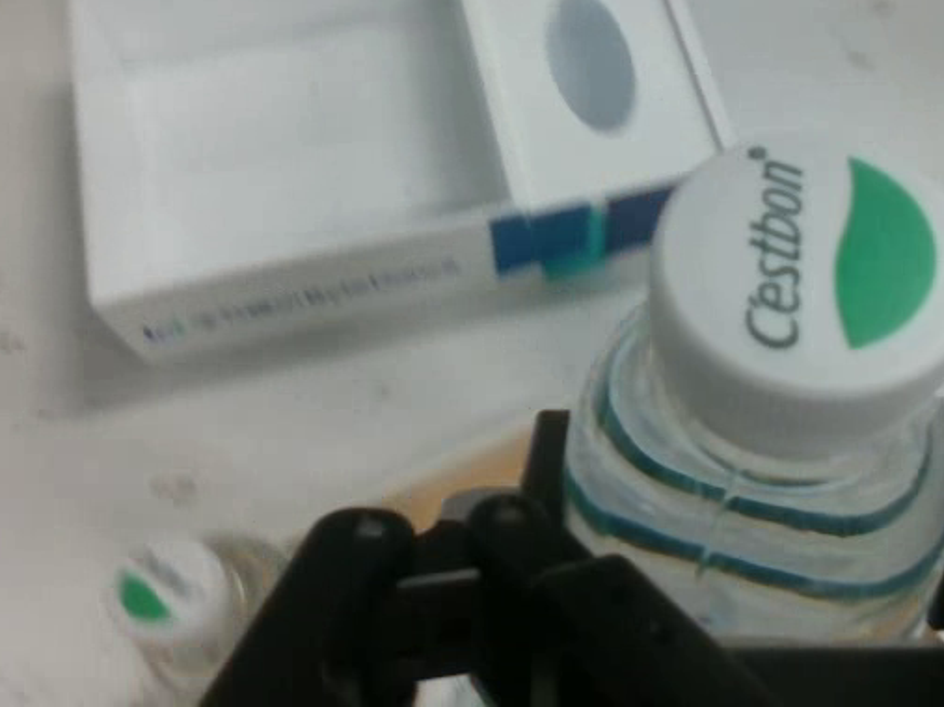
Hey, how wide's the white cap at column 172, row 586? about 3 cm
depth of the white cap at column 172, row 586 about 33 cm
